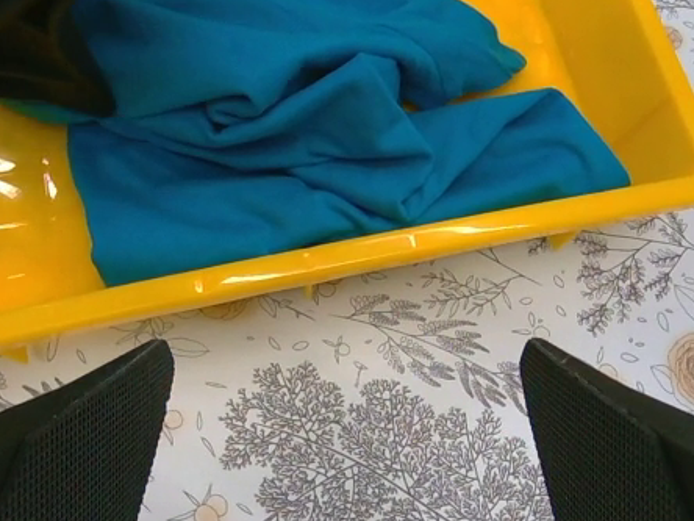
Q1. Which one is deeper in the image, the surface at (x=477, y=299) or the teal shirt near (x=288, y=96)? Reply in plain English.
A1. Of the teal shirt near (x=288, y=96) and the surface at (x=477, y=299), the camera is farther from the surface at (x=477, y=299).

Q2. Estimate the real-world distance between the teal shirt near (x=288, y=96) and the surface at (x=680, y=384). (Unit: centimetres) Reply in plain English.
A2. The distance from the teal shirt near (x=288, y=96) to the surface at (x=680, y=384) is 23.1 centimeters.

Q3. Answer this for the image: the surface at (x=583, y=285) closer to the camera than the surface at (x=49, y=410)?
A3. no

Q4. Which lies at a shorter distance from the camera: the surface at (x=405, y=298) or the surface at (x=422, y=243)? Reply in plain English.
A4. Of the two, the surface at (x=405, y=298) and the surface at (x=422, y=243), the one nearest the camera is the surface at (x=422, y=243).

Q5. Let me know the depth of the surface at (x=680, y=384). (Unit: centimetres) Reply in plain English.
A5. The picture puts the surface at (x=680, y=384) at a depth of 29.6 centimeters.

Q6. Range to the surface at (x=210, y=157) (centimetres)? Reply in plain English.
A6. The camera's distance to the surface at (x=210, y=157) comes out to 27.2 centimeters.

